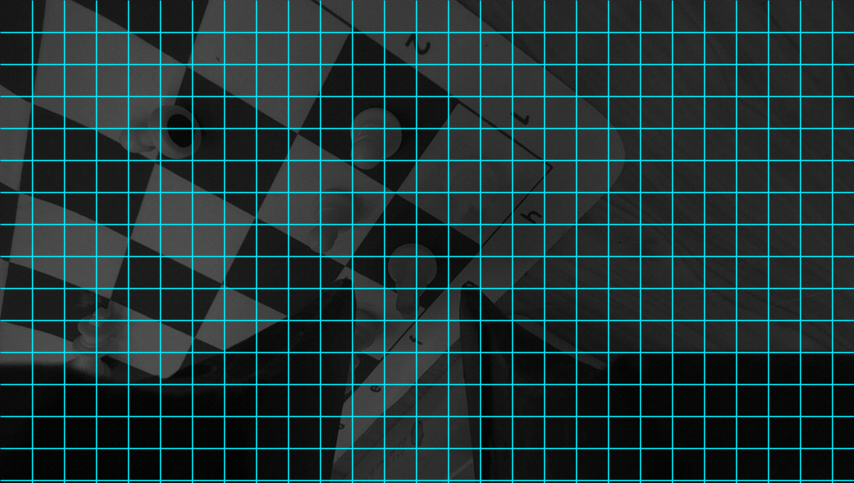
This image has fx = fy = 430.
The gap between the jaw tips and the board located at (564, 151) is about 0.070 m.
